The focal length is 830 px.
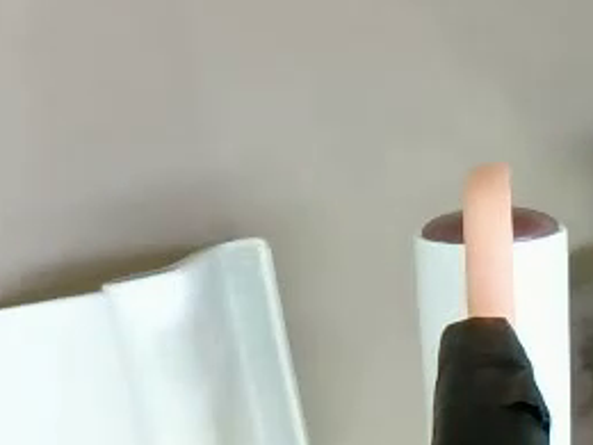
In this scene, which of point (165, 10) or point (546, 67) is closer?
point (165, 10)

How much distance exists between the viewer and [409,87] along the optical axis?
1.343 feet

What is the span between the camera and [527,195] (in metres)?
0.448

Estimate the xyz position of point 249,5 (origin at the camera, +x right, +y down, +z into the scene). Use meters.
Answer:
(-0.023, -0.097, 0.365)

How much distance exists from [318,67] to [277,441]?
0.574 ft

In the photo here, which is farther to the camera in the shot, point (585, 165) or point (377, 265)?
point (585, 165)

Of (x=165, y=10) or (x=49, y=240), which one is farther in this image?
(x=165, y=10)

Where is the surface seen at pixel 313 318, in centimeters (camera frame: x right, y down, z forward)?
(0.7, 4.3, 37.3)

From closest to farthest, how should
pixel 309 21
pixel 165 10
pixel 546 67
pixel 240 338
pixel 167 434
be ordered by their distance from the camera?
pixel 167 434
pixel 240 338
pixel 165 10
pixel 309 21
pixel 546 67

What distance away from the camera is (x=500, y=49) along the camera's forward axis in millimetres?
445

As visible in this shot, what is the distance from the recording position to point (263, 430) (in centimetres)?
29.4

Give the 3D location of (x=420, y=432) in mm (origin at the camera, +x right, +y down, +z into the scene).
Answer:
(61, 104, 399)

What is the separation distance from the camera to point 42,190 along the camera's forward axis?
0.313 meters

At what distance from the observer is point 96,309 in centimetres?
25.9

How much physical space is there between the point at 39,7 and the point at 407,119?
0.608 ft

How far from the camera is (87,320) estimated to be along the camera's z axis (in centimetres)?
26.1

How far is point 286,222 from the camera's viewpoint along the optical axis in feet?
1.207

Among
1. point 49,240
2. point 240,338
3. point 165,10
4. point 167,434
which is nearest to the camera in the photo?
point 167,434

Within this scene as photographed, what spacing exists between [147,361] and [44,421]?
0.062 m

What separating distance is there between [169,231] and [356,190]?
0.096 metres

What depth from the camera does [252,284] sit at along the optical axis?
29.1cm

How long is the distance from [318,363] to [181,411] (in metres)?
0.142

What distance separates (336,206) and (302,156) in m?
0.029
